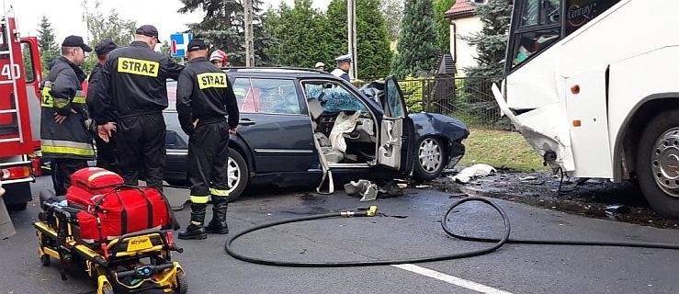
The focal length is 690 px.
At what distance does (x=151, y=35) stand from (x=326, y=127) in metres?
3.66

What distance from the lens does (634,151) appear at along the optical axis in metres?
7.29

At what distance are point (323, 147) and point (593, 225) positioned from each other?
3.84 metres

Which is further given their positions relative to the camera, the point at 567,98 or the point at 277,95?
the point at 277,95

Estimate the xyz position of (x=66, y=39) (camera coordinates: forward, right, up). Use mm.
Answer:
(7504, -2984, 1171)

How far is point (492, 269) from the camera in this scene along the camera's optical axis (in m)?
5.26

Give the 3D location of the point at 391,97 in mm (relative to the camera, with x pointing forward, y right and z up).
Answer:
(8891, 679, 637)

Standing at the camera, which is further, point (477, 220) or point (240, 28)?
point (240, 28)

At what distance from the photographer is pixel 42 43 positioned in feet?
157

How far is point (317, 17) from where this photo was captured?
29.5 metres

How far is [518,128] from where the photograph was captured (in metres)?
8.20

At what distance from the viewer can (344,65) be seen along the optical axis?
11508mm

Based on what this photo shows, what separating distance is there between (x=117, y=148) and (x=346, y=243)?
92.0 inches

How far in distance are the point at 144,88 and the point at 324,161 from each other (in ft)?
10.3

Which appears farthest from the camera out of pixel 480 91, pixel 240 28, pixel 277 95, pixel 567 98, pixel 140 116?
pixel 240 28

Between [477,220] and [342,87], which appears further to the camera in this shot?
[342,87]

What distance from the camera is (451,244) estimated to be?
6.12 metres

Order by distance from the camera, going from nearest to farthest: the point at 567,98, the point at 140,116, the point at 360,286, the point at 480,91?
the point at 360,286
the point at 140,116
the point at 567,98
the point at 480,91

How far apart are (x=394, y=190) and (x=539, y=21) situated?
2752mm

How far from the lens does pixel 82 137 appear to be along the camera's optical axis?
732cm

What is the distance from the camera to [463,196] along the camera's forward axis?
29.1 ft

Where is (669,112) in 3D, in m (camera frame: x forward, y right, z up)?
(6.80, 3.27, 0.34)

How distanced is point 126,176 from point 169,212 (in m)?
1.75
